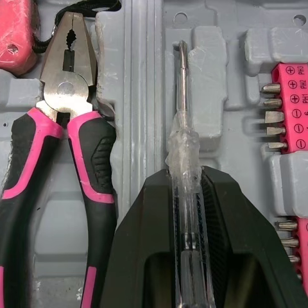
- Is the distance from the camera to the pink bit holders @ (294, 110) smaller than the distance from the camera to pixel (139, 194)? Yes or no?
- No
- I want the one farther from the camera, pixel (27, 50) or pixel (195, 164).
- Of pixel (27, 50) and pixel (195, 164), the one with the larger depth is pixel (27, 50).
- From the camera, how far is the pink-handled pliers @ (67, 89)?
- Looking through the camera, the pink-handled pliers @ (67, 89) is about 12.8 cm away.
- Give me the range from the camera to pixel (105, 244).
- In camera coordinates, pixel (105, 244) has a depth of 11.3 cm.
